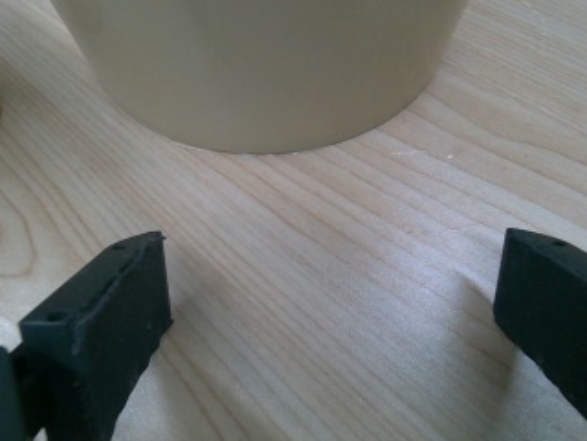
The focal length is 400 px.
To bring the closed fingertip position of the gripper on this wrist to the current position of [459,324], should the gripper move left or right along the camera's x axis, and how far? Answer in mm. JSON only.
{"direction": "right", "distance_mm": 31}

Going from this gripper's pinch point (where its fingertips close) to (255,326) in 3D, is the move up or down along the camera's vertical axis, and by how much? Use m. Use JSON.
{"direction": "down", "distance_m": 0.020}

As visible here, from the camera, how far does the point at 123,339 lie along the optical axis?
6.6cm

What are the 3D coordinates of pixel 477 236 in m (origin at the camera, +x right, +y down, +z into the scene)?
(0.051, 0.004, 0.109)

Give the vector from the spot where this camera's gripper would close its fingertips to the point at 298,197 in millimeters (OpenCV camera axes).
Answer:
(-8, -13, 4)

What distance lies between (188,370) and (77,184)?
2.59 inches

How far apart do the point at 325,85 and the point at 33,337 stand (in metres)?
0.083

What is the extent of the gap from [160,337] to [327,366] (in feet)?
0.128

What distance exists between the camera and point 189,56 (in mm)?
93

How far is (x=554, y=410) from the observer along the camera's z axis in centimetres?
8.8

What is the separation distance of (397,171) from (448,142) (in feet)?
0.068

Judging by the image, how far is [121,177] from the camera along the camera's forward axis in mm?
120

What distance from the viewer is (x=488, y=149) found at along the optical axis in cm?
12.4

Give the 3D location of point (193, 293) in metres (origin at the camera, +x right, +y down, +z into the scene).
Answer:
(-0.026, 0.019, 0.103)

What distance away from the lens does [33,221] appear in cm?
11.3

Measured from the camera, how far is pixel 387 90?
116mm

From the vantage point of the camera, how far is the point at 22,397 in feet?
0.171

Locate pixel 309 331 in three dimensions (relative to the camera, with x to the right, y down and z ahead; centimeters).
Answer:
(0.4, 2.7, 9.8)

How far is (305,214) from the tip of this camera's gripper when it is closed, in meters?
0.010

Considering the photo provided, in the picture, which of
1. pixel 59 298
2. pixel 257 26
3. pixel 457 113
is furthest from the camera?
pixel 457 113

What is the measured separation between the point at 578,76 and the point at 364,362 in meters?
0.127

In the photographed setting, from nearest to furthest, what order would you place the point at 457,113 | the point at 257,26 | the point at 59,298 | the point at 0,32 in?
the point at 59,298, the point at 257,26, the point at 457,113, the point at 0,32

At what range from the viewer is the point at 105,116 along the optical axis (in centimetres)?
13.2

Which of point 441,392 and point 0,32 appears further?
point 0,32

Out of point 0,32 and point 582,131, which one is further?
point 0,32

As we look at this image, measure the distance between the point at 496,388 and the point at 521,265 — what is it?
1.27 inches
